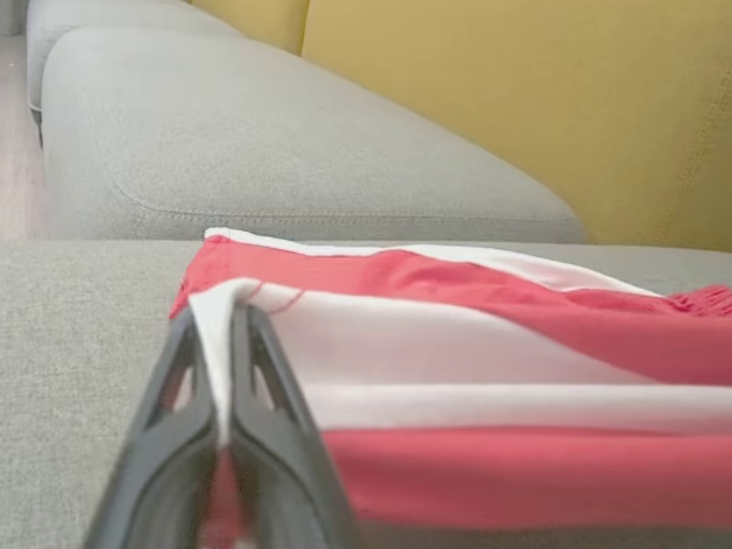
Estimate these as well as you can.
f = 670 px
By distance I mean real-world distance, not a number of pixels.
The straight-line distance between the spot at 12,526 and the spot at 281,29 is 1708 millimeters.
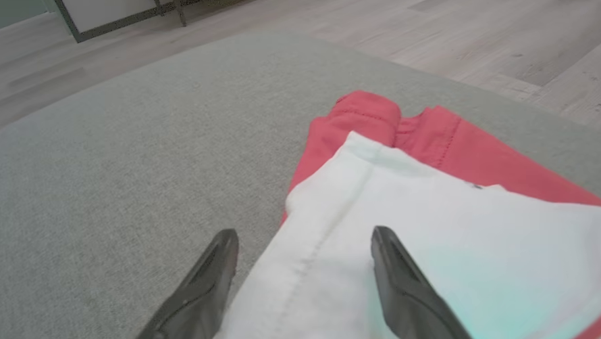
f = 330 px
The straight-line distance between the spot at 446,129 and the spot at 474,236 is 76 millimeters.
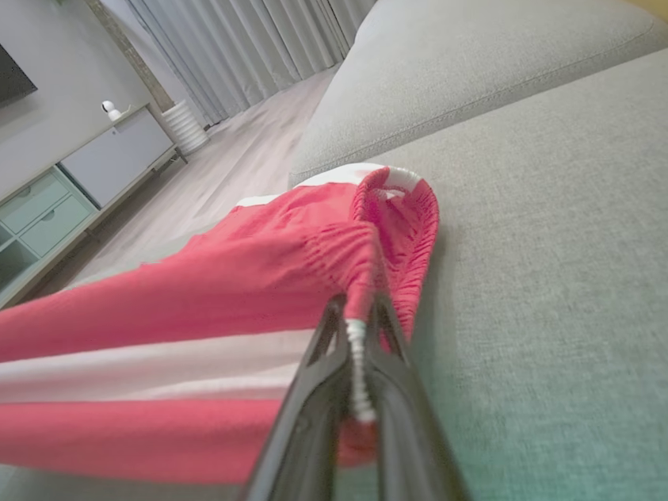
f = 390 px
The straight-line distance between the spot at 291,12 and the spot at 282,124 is 1396 millimeters.
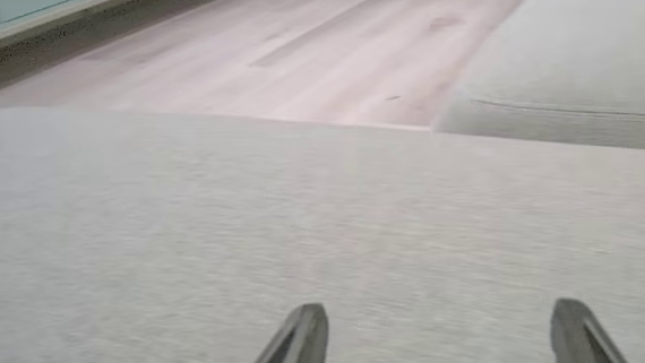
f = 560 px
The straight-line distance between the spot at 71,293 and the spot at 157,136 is 181 millimeters.
